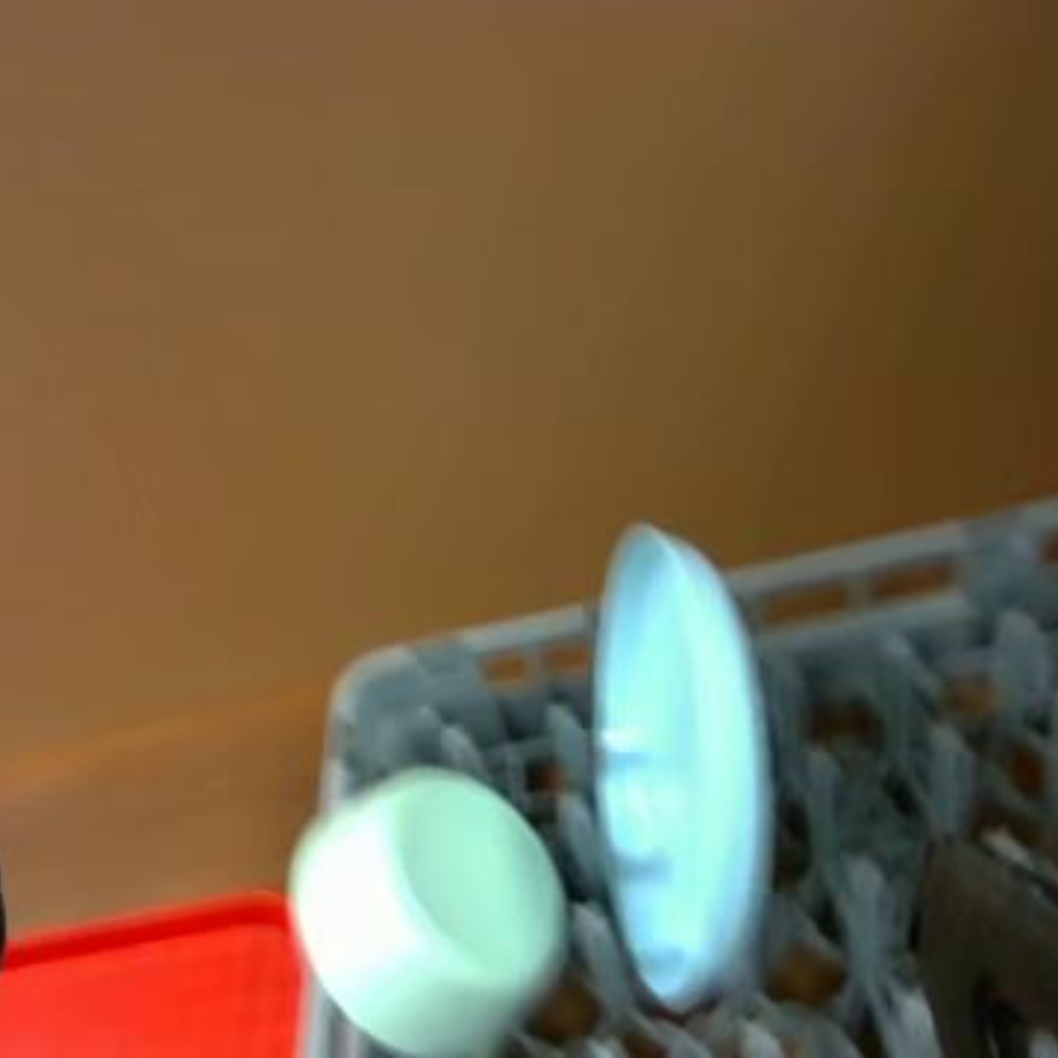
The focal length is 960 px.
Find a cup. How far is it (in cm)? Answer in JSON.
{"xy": [427, 900], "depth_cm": 36.5}
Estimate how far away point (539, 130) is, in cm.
45.0
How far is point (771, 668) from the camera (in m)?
0.489
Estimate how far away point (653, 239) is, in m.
0.485
